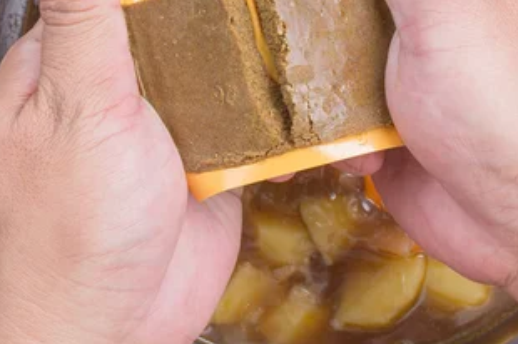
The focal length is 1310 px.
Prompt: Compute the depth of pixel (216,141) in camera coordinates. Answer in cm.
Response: Roughly 44.5 cm

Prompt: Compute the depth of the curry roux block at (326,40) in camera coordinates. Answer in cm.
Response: Roughly 43.9 cm

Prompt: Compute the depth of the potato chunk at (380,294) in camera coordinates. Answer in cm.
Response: Roughly 53.0 cm

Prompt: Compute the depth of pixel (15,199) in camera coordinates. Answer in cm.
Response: Roughly 45.4 cm

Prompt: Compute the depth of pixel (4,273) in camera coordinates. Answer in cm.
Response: Roughly 46.1 cm

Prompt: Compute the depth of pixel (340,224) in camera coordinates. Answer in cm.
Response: Roughly 52.7 cm

